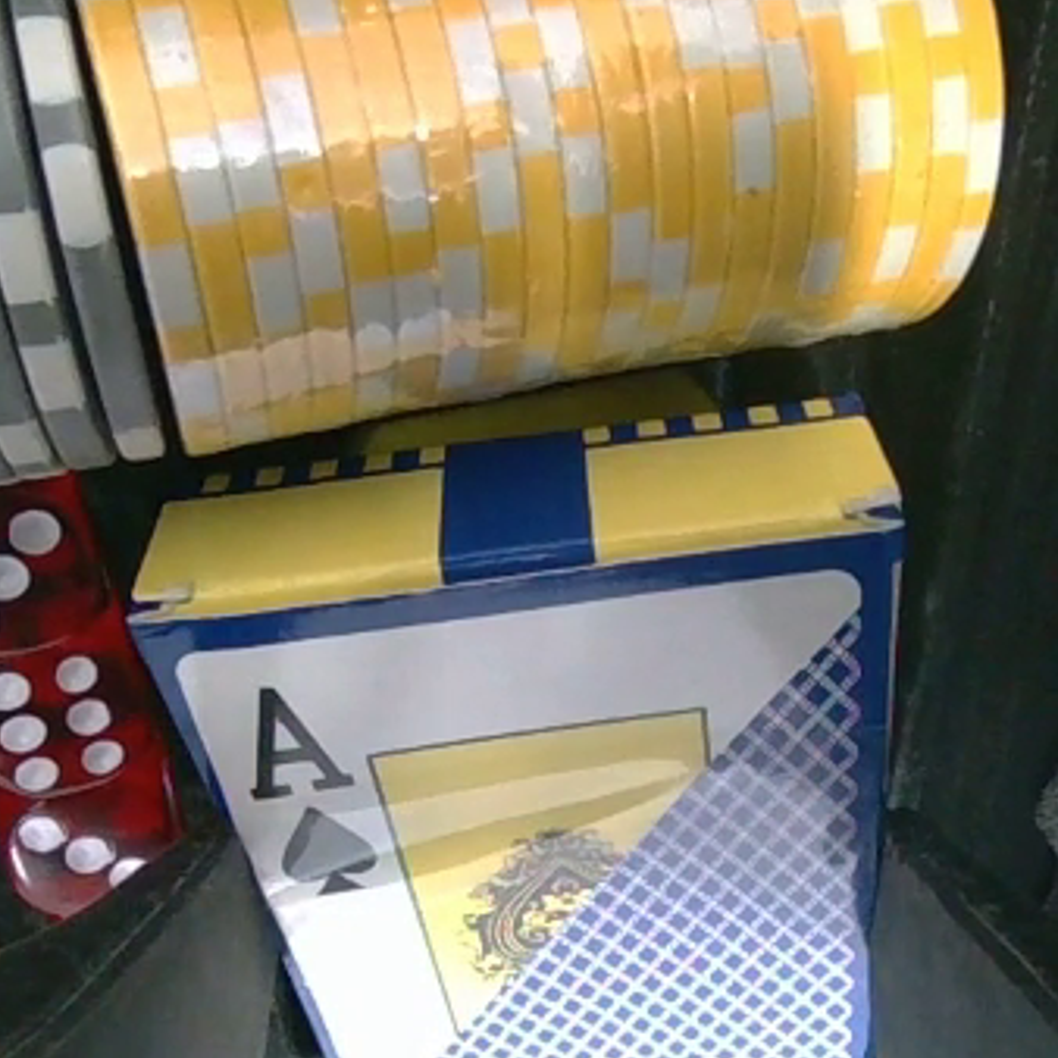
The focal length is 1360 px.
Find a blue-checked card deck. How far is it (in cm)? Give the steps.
Pixel: (518, 652)
Edges: (226, 805), (884, 751)
Size in the image = sqrt((884 - 226)**2 + (805 - 751)**2) = 660 px
Real size ~ 6.0 cm
Distance from the camera = focal length * real size / size in the image = 1360 * 6.0 / 660 = 12.4 cm
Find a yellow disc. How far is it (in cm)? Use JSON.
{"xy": [195, 280], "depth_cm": 9.1}
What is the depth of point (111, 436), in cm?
10.2
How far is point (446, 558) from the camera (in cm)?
11.0
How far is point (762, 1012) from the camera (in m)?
0.15
